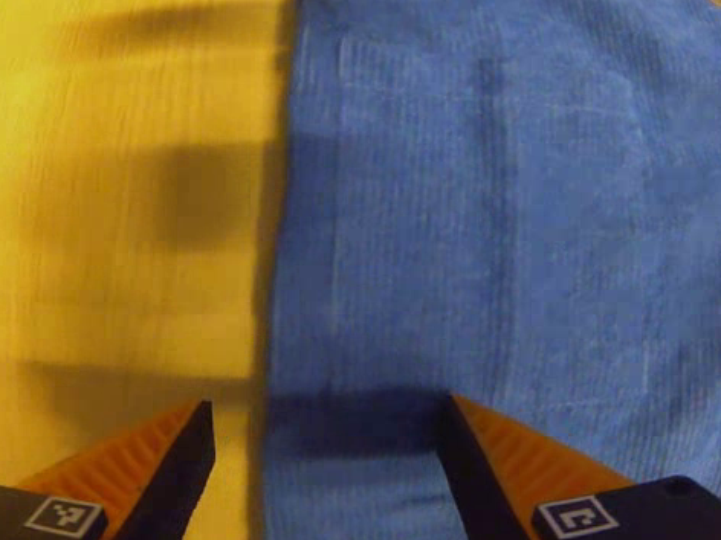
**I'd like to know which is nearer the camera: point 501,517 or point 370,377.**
point 501,517

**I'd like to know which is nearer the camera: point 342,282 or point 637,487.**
point 637,487

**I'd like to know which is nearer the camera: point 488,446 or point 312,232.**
point 488,446

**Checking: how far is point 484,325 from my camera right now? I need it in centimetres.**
13.5

